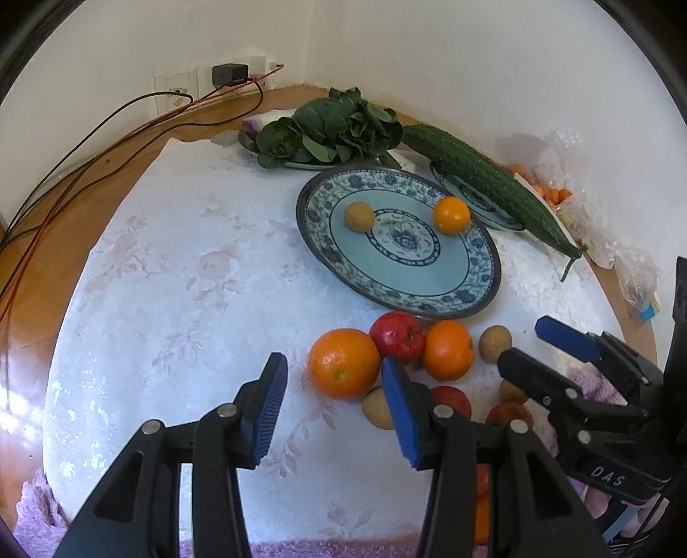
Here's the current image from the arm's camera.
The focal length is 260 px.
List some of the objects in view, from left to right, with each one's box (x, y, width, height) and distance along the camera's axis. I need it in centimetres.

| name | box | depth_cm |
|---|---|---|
| green leafy vegetable | [255, 88, 148, 80] | 22.3 |
| blue patterned plate | [296, 166, 205, 153] | 18.9 |
| orange fruit | [308, 328, 73, 71] | 11.3 |
| brown potato | [344, 201, 32, 32] | 18.8 |
| brown potato | [361, 386, 33, 44] | 11.5 |
| red apple | [369, 312, 56, 52] | 12.9 |
| green cucumber | [403, 124, 184, 157] | 25.8 |
| orange fruit | [423, 320, 51, 61] | 12.7 |
| blue patterned plate | [430, 162, 95, 70] | 26.7 |
| red apple | [431, 385, 41, 34] | 11.2 |
| orange fruit | [433, 197, 38, 37] | 20.2 |
| brown potato | [478, 325, 35, 39] | 14.4 |

